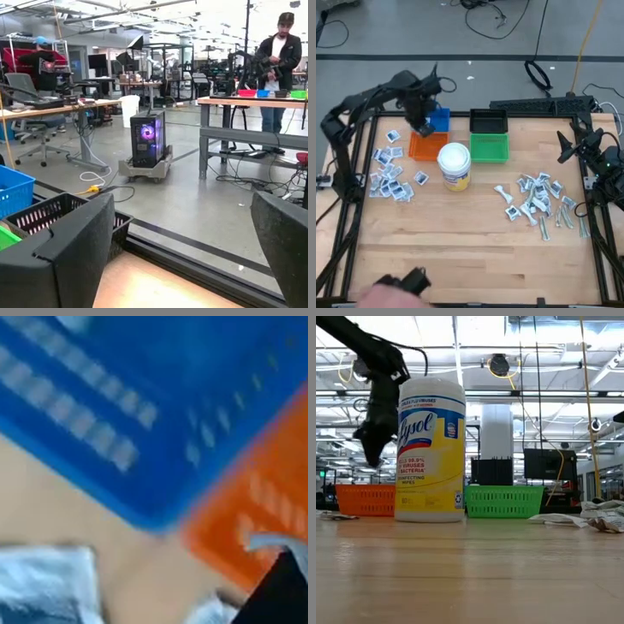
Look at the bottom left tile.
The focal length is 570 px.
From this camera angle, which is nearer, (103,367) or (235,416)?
(235,416)

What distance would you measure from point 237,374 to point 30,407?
61 mm

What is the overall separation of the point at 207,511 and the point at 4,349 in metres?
0.071

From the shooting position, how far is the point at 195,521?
0.503ft

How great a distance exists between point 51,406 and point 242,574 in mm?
69

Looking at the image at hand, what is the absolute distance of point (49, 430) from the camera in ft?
0.498

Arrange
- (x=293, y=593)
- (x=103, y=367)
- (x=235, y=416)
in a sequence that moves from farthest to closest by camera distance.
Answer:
(x=103, y=367)
(x=235, y=416)
(x=293, y=593)

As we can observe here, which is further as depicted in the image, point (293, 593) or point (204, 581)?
point (204, 581)

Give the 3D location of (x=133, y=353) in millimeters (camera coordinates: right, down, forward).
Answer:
(-6, -37, 187)

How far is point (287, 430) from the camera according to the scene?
0.189 metres

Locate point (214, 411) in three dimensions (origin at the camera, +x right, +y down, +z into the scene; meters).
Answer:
(0.018, -0.017, 0.168)

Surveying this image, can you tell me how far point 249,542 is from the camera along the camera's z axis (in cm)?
16.5

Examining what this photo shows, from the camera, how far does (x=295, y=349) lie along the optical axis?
137 millimetres

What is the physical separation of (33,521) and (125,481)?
0.081 m

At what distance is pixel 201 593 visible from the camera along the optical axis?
0.227m

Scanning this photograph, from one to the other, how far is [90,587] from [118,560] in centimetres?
1.8

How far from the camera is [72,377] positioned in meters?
0.173

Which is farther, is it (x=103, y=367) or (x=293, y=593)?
(x=103, y=367)

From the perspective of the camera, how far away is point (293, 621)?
0.073 metres

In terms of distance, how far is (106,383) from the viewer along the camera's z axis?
0.592ft

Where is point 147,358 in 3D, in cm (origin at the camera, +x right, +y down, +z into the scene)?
(-0.1, -3.6, 18.7)

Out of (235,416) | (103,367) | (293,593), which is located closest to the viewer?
(293,593)

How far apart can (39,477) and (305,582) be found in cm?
14.4
